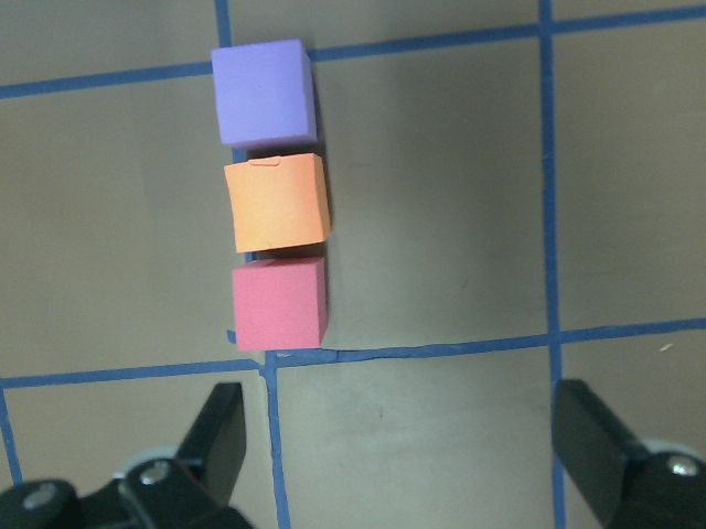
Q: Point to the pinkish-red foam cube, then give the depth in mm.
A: (280, 301), 360 mm
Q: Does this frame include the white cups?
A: No
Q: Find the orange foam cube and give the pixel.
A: (276, 202)
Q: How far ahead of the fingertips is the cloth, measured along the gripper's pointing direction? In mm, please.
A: Can't see any cloth
